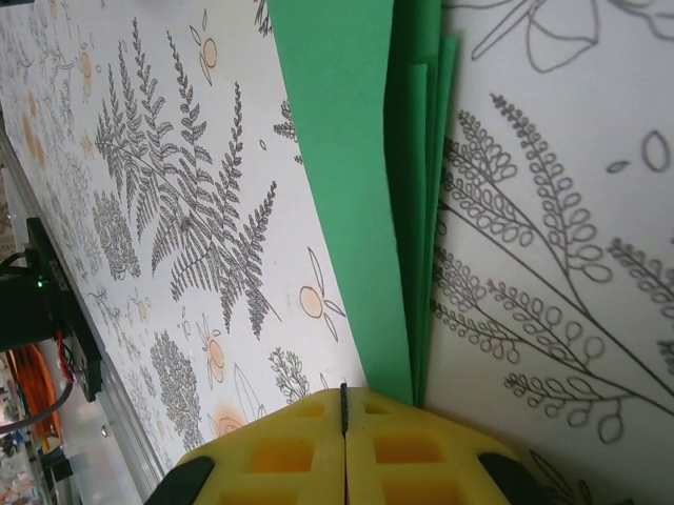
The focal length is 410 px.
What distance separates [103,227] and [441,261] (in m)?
0.222

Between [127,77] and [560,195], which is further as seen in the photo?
[127,77]

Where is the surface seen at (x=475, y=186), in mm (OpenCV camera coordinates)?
(21, -10, 64)

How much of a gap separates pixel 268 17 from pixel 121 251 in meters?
0.169

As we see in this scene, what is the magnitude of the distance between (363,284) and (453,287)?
0.018 m

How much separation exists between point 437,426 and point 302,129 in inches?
2.42

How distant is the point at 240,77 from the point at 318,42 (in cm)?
3.7

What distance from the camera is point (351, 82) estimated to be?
0.236ft

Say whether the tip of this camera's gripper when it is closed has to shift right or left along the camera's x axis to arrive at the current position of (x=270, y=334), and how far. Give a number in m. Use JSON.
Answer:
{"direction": "left", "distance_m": 0.021}

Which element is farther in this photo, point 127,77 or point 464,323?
point 127,77

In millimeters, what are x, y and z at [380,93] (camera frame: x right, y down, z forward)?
(7, -27, 68)

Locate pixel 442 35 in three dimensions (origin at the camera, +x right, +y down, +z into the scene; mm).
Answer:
(16, -33, 63)

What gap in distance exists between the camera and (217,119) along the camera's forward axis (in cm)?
11.7

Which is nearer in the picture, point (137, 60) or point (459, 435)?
point (459, 435)

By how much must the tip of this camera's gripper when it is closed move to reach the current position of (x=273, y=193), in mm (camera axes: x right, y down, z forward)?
(-18, -50, 11)

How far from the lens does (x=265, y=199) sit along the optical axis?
107 millimetres

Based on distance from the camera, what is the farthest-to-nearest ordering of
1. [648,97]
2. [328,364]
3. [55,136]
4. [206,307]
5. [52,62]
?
[55,136] → [52,62] → [206,307] → [328,364] → [648,97]

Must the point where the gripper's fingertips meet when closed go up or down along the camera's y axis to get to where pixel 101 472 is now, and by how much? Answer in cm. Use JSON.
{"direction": "down", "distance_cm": 21.5}

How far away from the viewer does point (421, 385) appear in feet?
0.264

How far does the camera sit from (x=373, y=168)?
73 millimetres

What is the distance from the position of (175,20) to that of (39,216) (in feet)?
1.251

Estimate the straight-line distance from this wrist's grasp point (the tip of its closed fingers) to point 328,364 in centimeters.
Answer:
1.2

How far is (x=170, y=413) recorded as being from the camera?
0.212 metres

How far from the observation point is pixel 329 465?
6.1cm

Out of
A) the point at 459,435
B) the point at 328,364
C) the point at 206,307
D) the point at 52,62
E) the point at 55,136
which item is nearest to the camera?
the point at 459,435

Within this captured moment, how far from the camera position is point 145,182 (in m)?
0.169

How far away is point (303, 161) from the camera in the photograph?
3.32 inches
